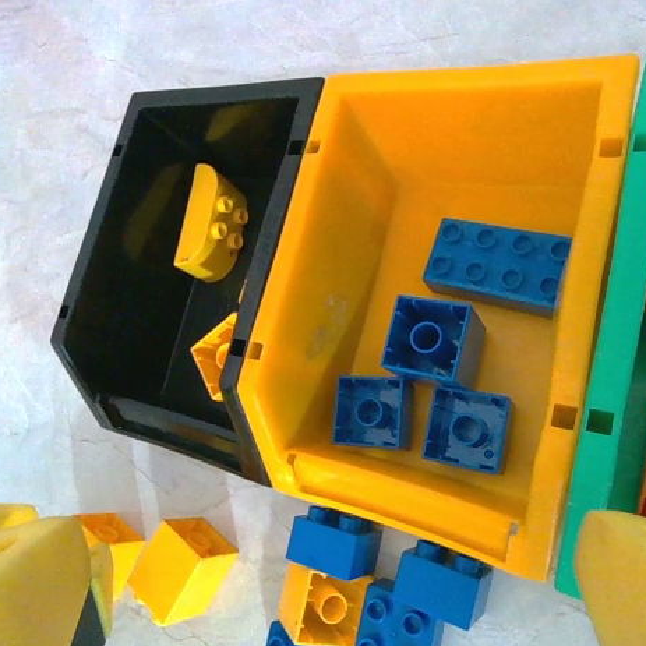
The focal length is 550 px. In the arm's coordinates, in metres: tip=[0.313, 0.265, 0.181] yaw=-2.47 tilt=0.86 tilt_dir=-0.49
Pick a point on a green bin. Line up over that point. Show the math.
Green bin: pixel (616, 281)
Going straight down, the gripper lands at: (473, 527)
Offset right in the image ≈ 0.057 m
Offset up in the image ≈ 0.071 m
Image right, in the arm's axes = (cos(yaw), sin(yaw)) = (cos(-2.47), sin(-2.47)) = (-0.783, -0.622)
Image up, in the arm's axes = (-sin(yaw), cos(yaw)) = (0.622, -0.783)
Move = offset right × image right + offset up × image up = 0.057 × (-0.783, -0.622) + 0.071 × (0.622, -0.783) = (0.000, -0.091) m
Goal = tip + move = (0.313, 0.265) + (0.000, -0.091) = (0.313, 0.174) m
Distance to move = √(0.000² + (-0.091)²) = 0.091 m
Lined up before moving (within 0.02 m)? 0.091 ≥ 0.02, so no
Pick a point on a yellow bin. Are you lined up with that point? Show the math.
Yellow bin: pixel (468, 84)
Going straight down, the gripper lands at: (473, 527)
Offset right in the image ≈ 0.021 m
Offset up in the image ≈ 0.157 m
Image right, in the arm's axes = (cos(yaw), sin(yaw)) = (cos(-2.47), sin(-2.47)) = (-0.783, -0.622)
Image up, in the arm's axes = (-sin(yaw), cos(yaw)) = (0.622, -0.783)
Move = offset right × image right + offset up × image up = 0.021 × (-0.783, -0.622) + 0.157 × (0.622, -0.783) = (0.081, -0.136) m
Goal = tip + move = (0.313, 0.265) + (0.081, -0.136) = (0.394, 0.129) m
Distance to move = √(0.081² + (-0.136)²) = 0.158 m
Lined up (within 0.02 m)? 0.158 ≥ 0.02, so no
